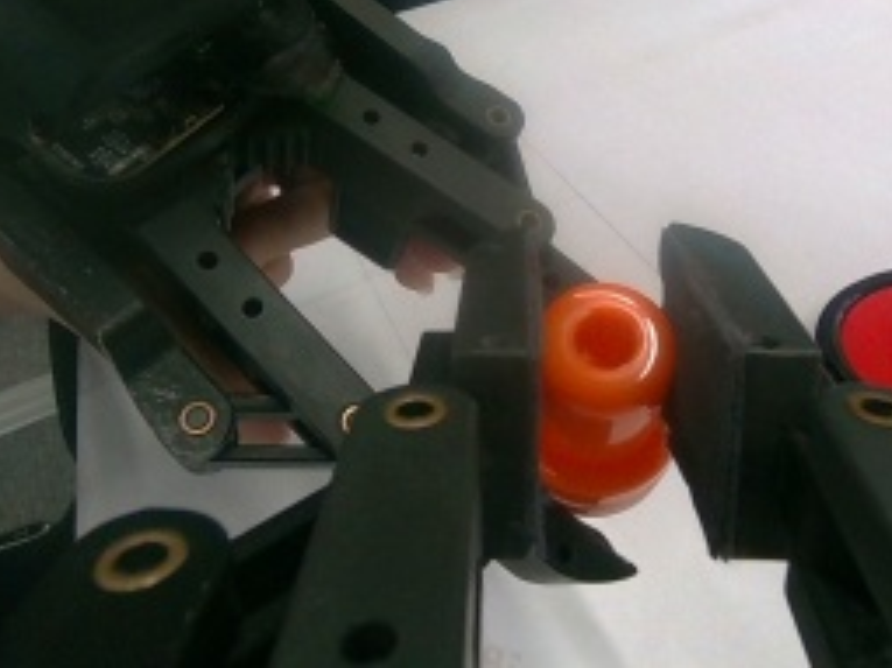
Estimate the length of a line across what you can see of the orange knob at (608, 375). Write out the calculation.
True span ≈ 2.9 cm
Edges: (608, 285), (608, 512)
Apparent span = 512 − 285 = 227 px
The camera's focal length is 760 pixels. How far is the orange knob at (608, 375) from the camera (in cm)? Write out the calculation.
Depth = focal length × true span / apparent span = 760 × 2.9 / 227 = 9.7 cm
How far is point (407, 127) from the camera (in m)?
0.134
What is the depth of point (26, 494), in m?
1.067
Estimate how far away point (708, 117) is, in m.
0.350
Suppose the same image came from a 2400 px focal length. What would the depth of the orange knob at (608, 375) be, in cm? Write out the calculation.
Depth = focal length × true span / apparent span = 2400 × 2.9 / 227 = 30.7 cm
